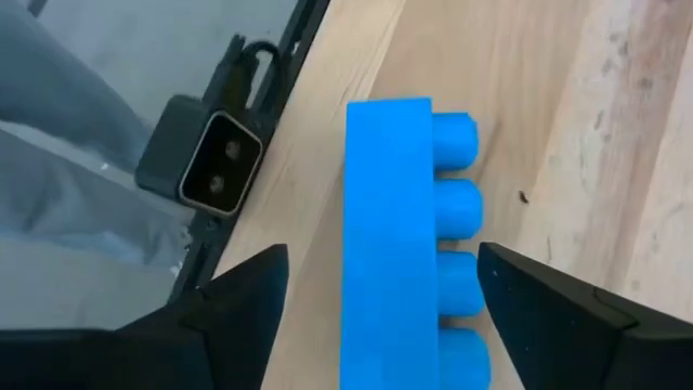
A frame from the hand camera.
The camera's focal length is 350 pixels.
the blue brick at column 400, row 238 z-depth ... 13cm
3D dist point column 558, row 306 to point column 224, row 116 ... 14cm
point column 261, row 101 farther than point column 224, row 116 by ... 4cm
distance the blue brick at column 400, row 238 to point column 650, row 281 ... 11cm
